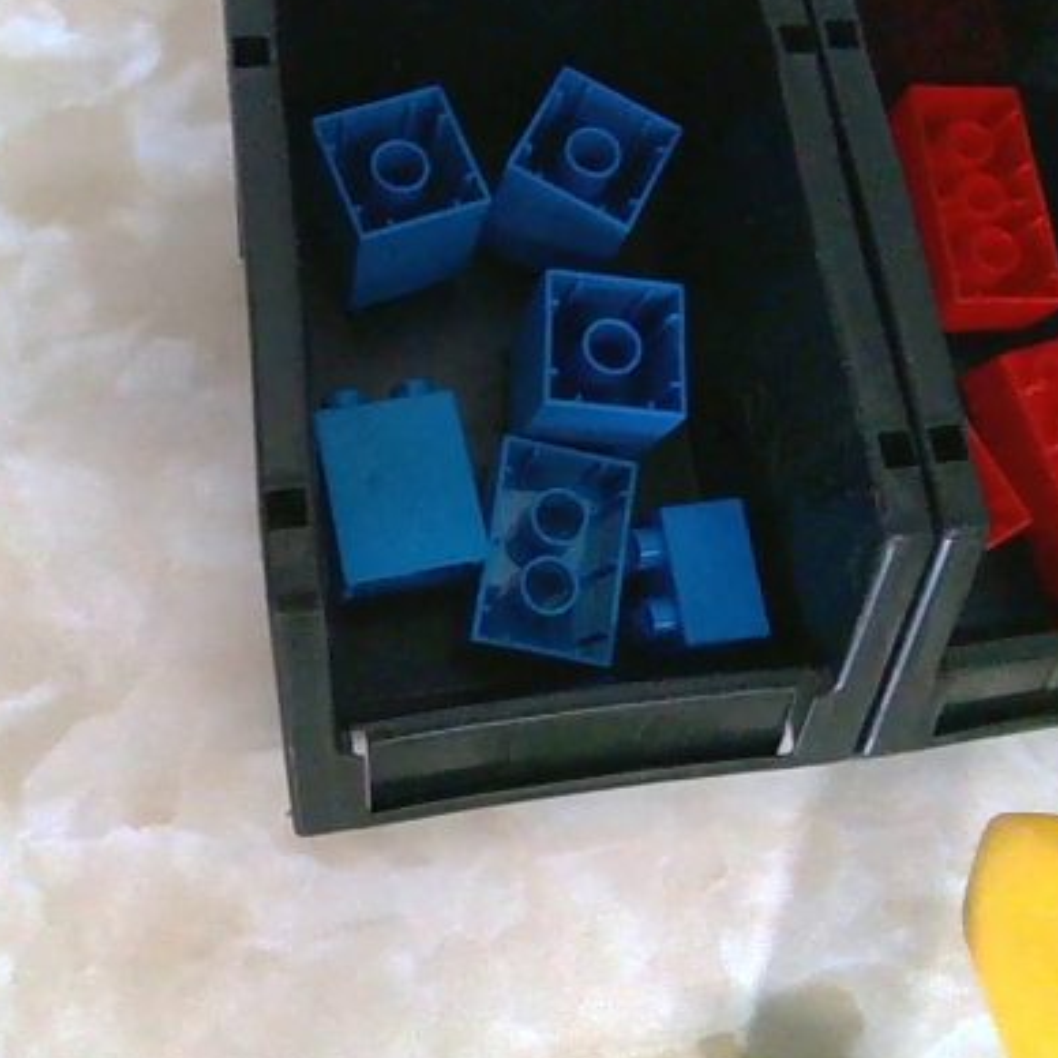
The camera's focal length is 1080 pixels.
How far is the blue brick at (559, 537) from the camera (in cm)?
24.8
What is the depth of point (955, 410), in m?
0.200
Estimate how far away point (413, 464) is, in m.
0.232
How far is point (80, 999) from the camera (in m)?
0.227
